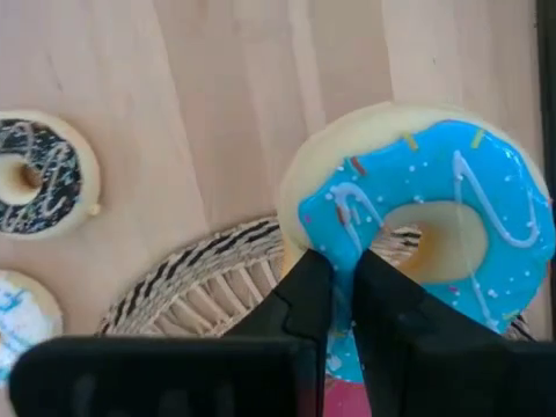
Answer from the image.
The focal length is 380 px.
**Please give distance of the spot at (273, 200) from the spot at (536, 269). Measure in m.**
0.182

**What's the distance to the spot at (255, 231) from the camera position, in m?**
0.263

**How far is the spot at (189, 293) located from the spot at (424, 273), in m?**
0.206

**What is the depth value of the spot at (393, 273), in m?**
0.084

